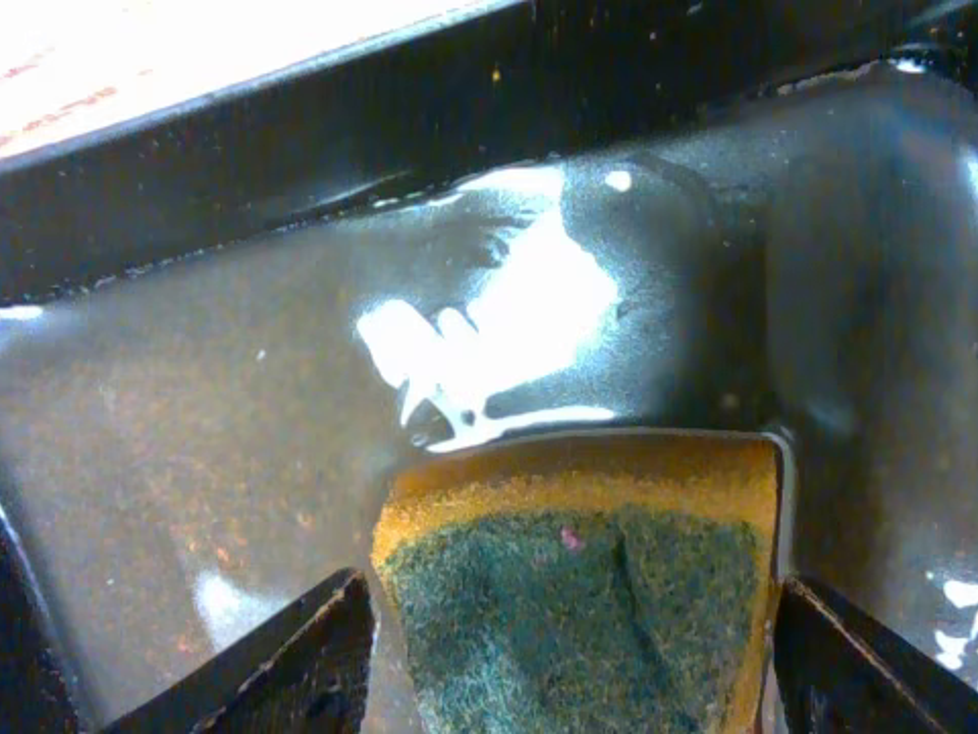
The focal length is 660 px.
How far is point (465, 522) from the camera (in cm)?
8.9
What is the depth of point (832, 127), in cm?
8.9
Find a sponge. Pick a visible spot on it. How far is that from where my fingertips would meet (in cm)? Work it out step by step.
Where the fingertips would meet: at (569, 607), depth ≈ 9.5 cm
Sponge: at (573, 549), depth ≈ 8.4 cm
Forward = object depth − fingertip depth = 8.4 − 9.5 = -1.1 cm
Right of the fingertips ≈ 0.1 cm
Down from the fingertips ≈ -1.1 cm
Total distance = √(forward² + right² + down²) = √((-1.1)² + 0.1² + (-1.1)²) = 1.6 cm
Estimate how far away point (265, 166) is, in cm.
7.6
